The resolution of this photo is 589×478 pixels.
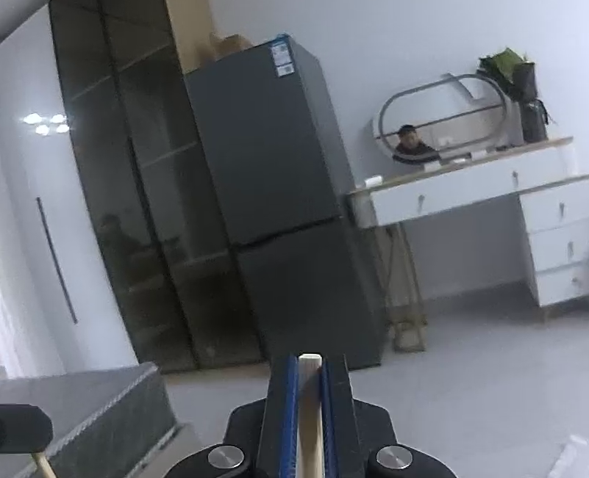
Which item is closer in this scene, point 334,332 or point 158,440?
point 158,440

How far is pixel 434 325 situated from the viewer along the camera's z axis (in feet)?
6.748

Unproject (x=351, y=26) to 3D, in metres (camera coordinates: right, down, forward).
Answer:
(0.278, -1.064, 2.073)

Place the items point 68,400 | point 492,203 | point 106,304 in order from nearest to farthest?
point 68,400, point 492,203, point 106,304

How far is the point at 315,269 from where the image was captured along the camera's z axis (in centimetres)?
180.2

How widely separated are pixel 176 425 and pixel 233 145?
1.096 meters

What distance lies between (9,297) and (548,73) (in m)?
3.196

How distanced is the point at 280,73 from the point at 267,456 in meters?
1.759

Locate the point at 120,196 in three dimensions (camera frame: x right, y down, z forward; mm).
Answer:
(-875, -216, 2156)

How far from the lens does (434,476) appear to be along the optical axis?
78 millimetres

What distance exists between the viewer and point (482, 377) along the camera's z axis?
144.8cm

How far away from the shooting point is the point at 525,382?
130.0cm

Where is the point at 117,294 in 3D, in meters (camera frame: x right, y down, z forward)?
(-0.944, 0.289, 2.274)

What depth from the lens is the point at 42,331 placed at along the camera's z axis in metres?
2.483

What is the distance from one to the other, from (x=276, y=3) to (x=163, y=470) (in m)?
2.180

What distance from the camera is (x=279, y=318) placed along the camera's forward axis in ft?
6.191

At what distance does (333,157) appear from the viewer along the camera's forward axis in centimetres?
187.1

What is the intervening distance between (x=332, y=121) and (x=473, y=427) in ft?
4.799

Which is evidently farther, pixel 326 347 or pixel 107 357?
pixel 107 357

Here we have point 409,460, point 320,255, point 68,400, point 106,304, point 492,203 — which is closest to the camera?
point 409,460

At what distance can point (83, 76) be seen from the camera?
211.1cm

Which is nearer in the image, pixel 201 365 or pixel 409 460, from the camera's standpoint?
pixel 409 460

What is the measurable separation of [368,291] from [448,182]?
562 mm
